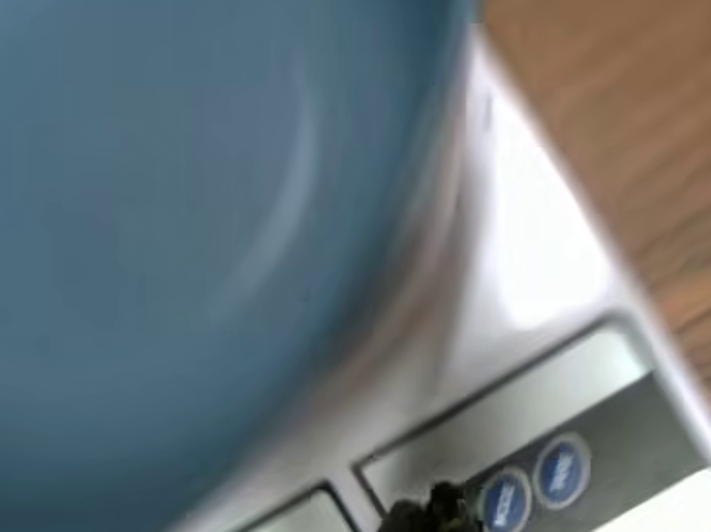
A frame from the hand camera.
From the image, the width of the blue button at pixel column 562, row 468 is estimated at 0.01 metres.
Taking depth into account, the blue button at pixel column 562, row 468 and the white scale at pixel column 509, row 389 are 0.02 metres apart.
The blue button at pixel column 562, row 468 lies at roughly 0.14 metres from the camera.
